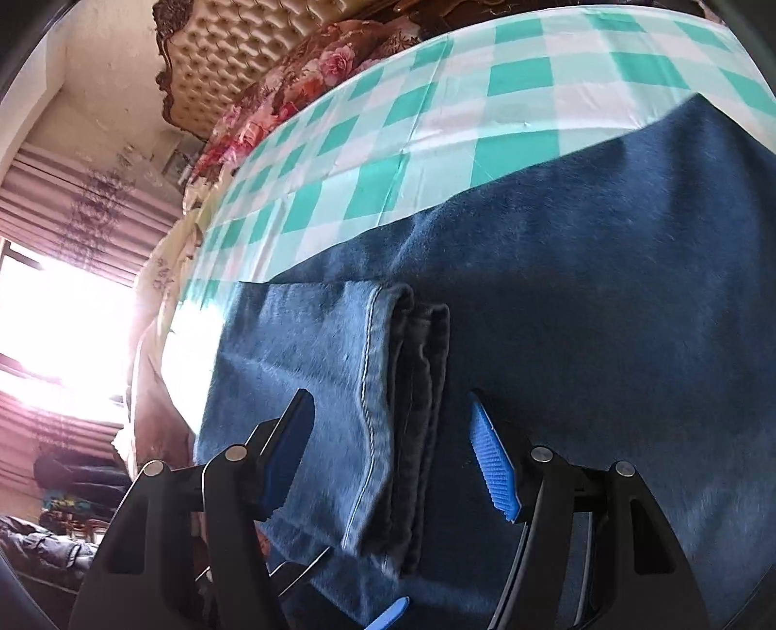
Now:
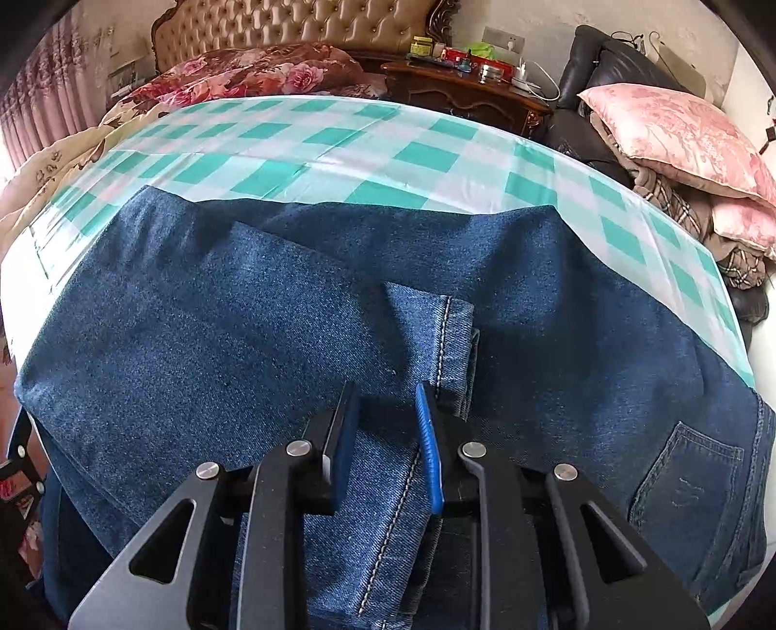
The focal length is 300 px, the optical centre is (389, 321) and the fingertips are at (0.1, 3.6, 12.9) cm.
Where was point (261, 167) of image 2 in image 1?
[360, 177]
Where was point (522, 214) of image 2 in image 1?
[679, 121]
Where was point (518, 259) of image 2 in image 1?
[701, 189]
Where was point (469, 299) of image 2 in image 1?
[670, 268]
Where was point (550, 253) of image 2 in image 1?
[729, 165]
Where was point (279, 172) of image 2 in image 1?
[381, 173]
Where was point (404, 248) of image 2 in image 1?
[571, 218]
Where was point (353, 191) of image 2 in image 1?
[474, 160]
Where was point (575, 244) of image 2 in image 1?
[741, 135]
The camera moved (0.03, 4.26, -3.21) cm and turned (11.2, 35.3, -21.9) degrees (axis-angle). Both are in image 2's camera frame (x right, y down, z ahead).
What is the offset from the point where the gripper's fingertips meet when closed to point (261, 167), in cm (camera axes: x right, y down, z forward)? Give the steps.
In image 1: (360, 177)
Lens distortion: too large to triangulate
Depth ≈ 25.1 cm
Right of the camera ≈ -12.9 cm
Down from the camera ≈ -15.4 cm
From the fingertips = (right, down, depth) - fingertips = (-12.9, -15.4, 25.1) - (0.1, 3.6, 12.9) = (-13.0, -19.0, 12.2) cm
Would closing now pinch that exact spot? no
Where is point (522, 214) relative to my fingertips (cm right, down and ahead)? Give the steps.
In image 1: (679, 121)
Lens distortion: too large to triangulate
Depth ≈ 17.1 cm
Right of the camera ≈ 8.6 cm
Down from the camera ≈ -6.9 cm
From the fingertips = (right, down, depth) - fingertips = (8.6, -6.9, 17.1) - (0.1, 3.6, 12.9) = (8.5, -10.5, 4.2) cm
Would closing now pinch that exact spot? no
